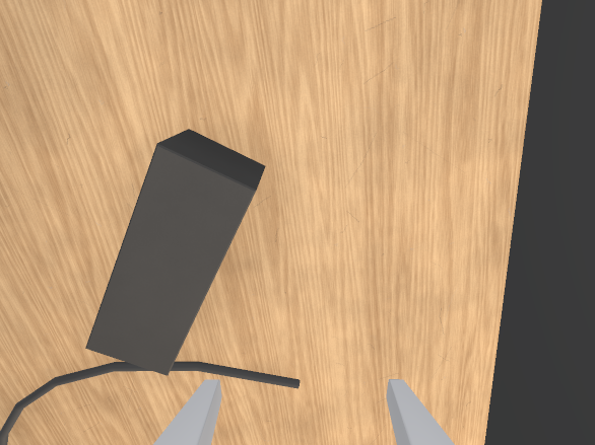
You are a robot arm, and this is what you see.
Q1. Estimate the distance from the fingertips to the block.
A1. approx 8.4 cm

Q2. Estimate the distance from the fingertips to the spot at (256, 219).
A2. approx 10.3 cm

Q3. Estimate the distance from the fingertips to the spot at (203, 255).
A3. approx 7.4 cm

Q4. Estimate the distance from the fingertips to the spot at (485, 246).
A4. approx 14.9 cm

